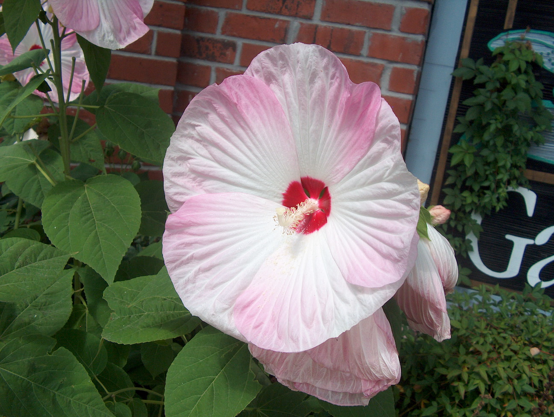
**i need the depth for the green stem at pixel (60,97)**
About 70.5cm

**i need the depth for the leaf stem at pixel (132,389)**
About 66.6cm

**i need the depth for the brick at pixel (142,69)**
About 137.3cm

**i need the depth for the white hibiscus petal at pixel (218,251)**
About 49.2cm

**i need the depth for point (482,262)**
About 168.3cm

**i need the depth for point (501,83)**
About 153.4cm

